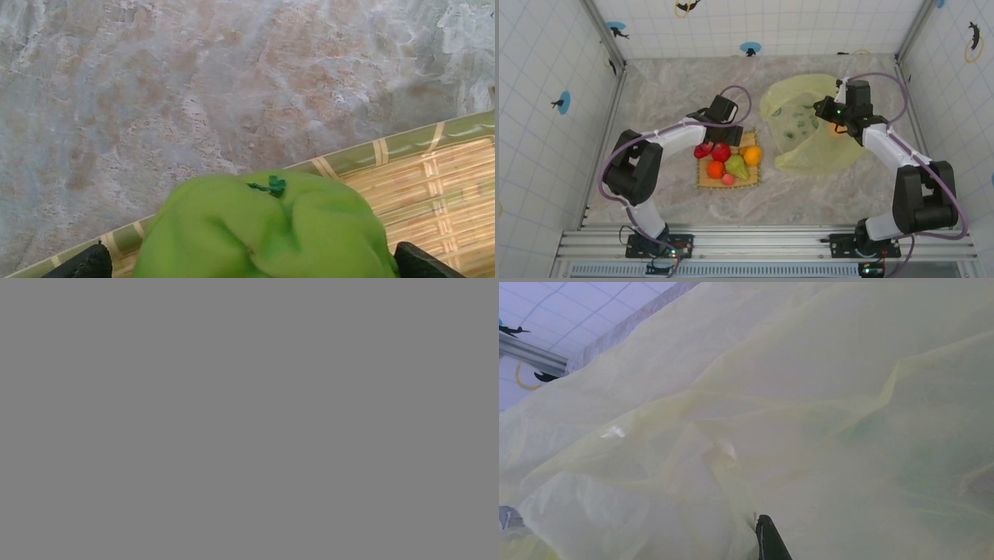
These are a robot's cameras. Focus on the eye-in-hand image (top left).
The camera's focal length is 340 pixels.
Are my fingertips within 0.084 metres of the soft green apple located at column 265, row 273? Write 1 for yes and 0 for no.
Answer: 1
